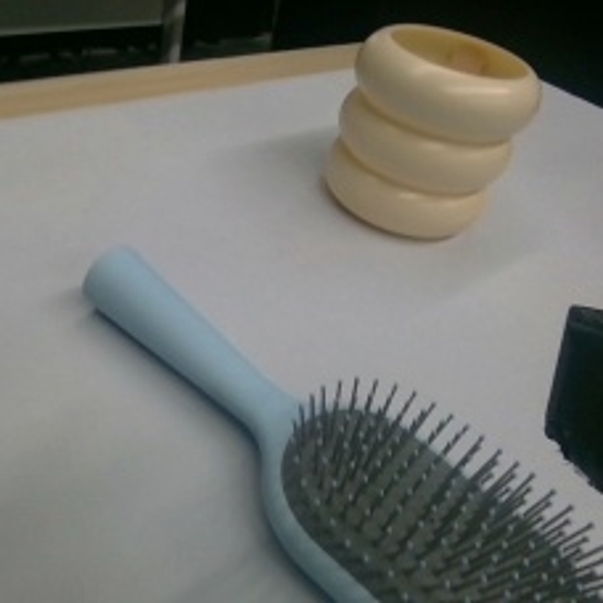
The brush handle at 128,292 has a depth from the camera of 9.5 in.
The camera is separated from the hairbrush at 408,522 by 7.0 in.
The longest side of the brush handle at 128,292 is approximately 4.0 in.
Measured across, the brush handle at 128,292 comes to 0.9 in.
